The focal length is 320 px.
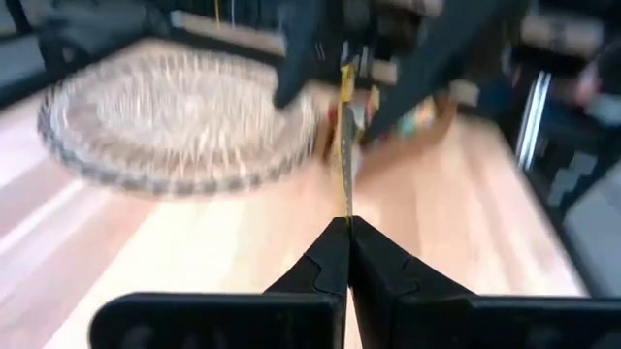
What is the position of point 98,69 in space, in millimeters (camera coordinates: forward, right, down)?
(491, -339, -171)

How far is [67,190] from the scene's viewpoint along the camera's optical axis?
31.3 centimetres

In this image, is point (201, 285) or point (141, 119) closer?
point (201, 285)

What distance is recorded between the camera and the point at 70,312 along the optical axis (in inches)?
9.10

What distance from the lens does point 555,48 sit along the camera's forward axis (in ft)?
0.46

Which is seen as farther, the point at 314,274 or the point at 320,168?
the point at 320,168

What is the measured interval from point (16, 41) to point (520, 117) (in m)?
3.06

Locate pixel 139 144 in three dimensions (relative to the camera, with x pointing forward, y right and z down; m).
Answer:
(0.378, -0.211, -0.039)

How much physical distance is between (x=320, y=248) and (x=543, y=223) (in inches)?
18.02

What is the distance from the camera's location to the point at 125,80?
0.48m

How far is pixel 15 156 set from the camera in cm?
33.2

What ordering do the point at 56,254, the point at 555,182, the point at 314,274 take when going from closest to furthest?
the point at 314,274 → the point at 56,254 → the point at 555,182

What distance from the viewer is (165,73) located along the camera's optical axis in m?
0.52

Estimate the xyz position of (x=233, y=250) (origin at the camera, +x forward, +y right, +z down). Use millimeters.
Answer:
(299, -76, 70)

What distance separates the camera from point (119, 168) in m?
0.34

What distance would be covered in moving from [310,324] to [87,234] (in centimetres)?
32.2

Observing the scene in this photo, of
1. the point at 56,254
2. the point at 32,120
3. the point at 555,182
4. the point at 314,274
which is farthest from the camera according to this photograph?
the point at 555,182

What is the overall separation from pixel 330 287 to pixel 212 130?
0.40 m

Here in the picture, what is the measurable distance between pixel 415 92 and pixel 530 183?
462mm

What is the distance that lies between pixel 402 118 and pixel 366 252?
72mm

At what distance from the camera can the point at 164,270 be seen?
270 mm

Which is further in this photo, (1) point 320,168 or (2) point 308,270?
(1) point 320,168

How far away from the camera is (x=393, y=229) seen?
0.36 meters
